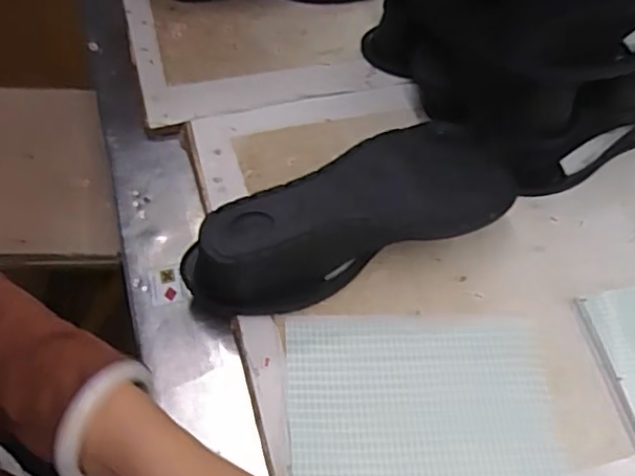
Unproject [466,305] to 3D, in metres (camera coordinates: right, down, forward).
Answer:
(0.124, 0.056, 0.501)

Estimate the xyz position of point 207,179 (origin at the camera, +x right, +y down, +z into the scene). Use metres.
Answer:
(-0.100, -0.053, 0.552)

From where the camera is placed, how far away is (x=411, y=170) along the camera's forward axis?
0.48m

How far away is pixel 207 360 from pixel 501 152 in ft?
1.03

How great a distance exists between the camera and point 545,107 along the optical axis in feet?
1.58

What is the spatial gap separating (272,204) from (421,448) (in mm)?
208

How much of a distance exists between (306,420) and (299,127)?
288 millimetres

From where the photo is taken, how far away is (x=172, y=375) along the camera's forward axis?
1.560 ft

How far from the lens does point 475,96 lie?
1.726 feet

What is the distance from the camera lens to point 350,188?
1.519 ft

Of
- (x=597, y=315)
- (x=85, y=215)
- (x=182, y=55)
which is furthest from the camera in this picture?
(x=85, y=215)

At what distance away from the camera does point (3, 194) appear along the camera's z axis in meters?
0.83

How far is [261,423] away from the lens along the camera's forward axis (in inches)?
17.05

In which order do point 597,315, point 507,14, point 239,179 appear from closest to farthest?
point 507,14
point 597,315
point 239,179

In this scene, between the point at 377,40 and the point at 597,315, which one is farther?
the point at 377,40

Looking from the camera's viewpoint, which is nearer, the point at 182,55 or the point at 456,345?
the point at 456,345

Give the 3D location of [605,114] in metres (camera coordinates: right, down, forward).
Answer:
(0.254, -0.109, 0.532)

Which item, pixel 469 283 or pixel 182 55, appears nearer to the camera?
pixel 469 283

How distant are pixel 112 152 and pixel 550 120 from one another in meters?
0.40

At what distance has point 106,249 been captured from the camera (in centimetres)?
80.7

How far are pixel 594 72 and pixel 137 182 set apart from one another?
1.318ft

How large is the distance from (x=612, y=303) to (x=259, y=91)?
1.274 feet

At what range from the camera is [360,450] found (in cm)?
43.2
